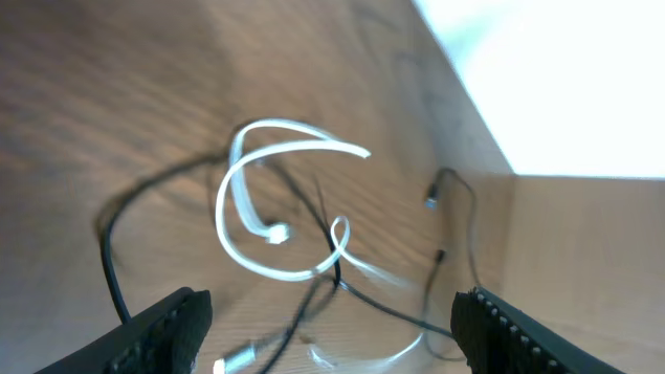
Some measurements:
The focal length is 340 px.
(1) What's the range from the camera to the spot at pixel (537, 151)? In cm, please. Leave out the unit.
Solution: 87.8
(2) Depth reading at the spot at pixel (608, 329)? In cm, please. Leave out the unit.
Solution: 83.4
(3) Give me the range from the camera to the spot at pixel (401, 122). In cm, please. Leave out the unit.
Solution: 46.0
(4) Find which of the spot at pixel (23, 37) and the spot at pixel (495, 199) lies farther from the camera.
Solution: spot at pixel (495, 199)
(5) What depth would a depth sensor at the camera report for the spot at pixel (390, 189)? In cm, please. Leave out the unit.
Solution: 44.5
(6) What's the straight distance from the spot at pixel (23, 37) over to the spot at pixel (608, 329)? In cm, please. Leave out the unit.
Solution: 115.5
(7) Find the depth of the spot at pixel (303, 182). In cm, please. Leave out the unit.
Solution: 31.7
